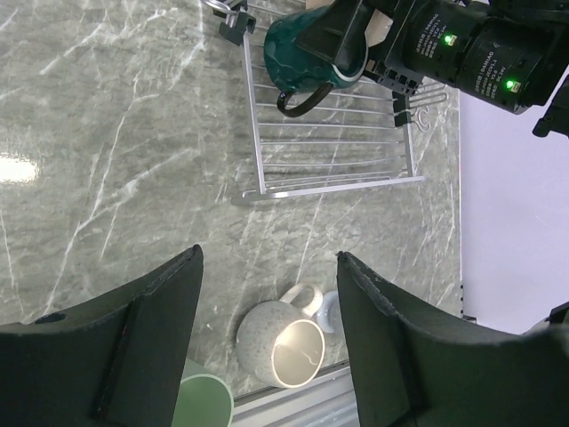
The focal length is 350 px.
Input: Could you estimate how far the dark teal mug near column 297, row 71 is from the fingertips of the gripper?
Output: 27.2 cm
